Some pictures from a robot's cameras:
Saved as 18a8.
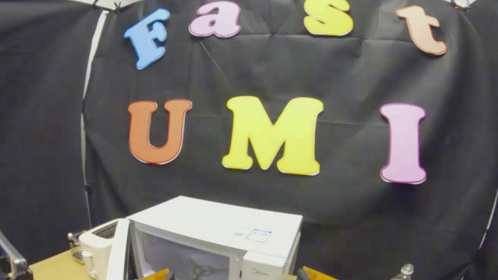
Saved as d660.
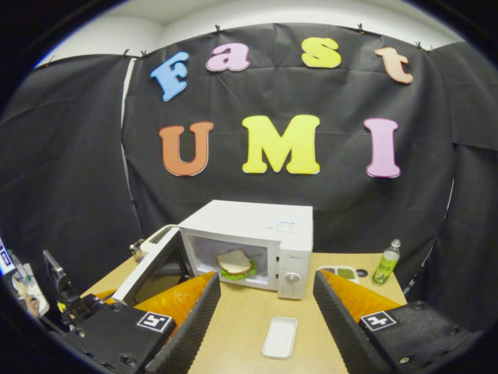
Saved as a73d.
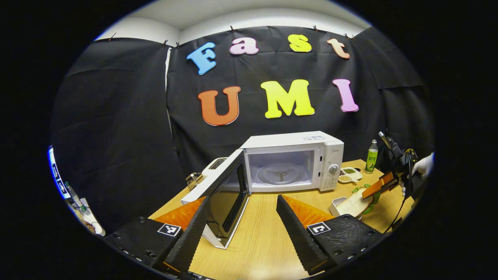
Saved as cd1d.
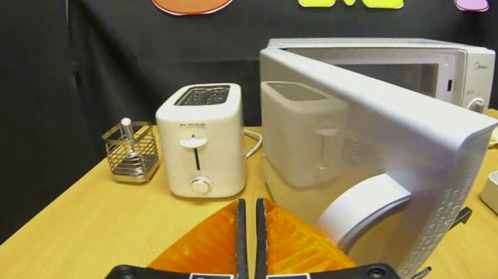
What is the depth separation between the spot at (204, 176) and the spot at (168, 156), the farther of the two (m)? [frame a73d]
0.322 m
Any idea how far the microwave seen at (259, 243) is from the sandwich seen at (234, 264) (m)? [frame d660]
0.213 m
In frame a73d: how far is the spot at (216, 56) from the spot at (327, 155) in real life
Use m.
0.995 m
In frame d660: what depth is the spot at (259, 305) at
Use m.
0.467 m
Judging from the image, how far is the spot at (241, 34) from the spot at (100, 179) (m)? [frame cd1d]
0.535 m
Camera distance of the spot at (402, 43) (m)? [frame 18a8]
0.713 m
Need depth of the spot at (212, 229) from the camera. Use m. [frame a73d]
0.205 m
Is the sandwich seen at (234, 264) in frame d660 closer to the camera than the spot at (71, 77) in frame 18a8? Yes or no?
yes
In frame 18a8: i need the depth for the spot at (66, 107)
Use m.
0.928 m
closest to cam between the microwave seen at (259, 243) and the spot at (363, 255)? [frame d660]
the microwave seen at (259, 243)
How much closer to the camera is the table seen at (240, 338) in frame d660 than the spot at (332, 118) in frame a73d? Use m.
0.400 m
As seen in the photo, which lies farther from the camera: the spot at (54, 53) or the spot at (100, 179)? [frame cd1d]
the spot at (54, 53)
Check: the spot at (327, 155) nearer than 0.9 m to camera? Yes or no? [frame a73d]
yes
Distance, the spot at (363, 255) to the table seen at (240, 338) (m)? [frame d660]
0.629 m
